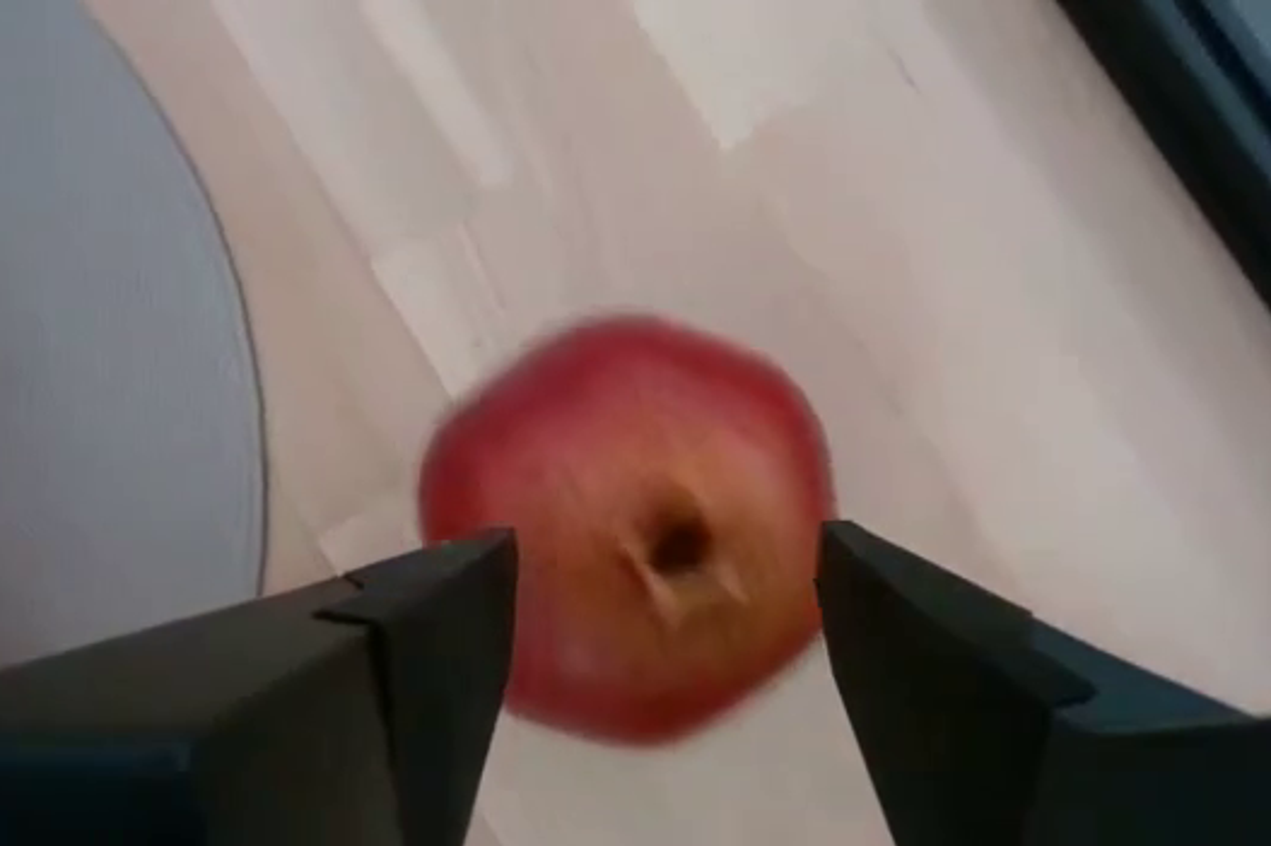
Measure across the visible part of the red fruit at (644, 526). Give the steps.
True size ≈ 6.5 cm
Endpoints: (554, 340), (731, 705)
Apparent size = √((731 - 554)² + (705 - 340)²) = 406 px
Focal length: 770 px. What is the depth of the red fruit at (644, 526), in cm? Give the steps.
Depth = focal length · true size / apparent size = 770 · 6.5 / 406 = 12.3 cm
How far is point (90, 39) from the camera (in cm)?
19.5
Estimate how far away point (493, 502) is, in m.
0.116
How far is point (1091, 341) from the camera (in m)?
0.191
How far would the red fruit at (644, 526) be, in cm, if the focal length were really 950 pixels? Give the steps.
Depth = focal length · true size / apparent size = 950 · 6.5 / 406 = 15.2 cm
